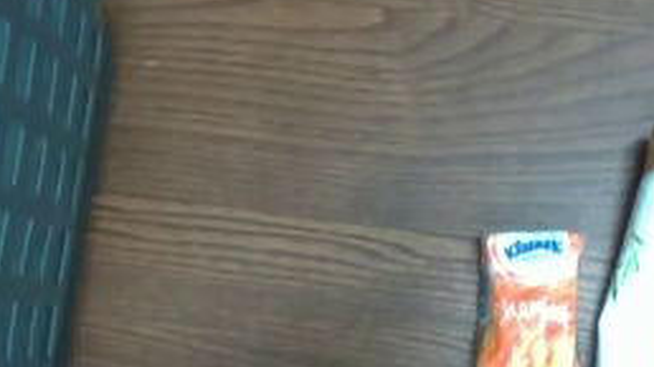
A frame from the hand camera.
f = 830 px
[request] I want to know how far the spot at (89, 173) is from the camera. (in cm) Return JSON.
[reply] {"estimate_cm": 46}
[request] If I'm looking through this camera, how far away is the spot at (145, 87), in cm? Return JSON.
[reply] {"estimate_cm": 48}
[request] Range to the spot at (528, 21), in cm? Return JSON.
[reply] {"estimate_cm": 45}
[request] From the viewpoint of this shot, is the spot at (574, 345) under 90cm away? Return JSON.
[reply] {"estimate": true}
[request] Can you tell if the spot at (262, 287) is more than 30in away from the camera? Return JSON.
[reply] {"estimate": false}
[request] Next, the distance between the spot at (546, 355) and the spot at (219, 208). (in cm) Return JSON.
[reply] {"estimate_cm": 19}
